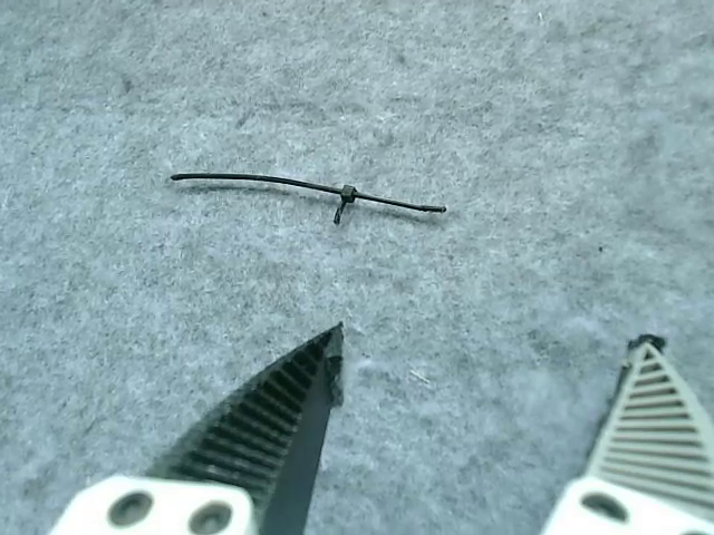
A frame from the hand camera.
* **the spot at pixel column 544, row 324-to-spot at pixel column 234, row 95 depth gap:** 6.4 cm
* **the spot at pixel column 609, row 347-to-spot at pixel column 394, row 305 depth gap:** 2.1 cm
* **the spot at pixel column 353, row 240-to-spot at pixel column 281, row 97 depth gap:** 3.0 cm
* **the spot at pixel column 190, row 17 distance from viewpoint:** 23.5 cm
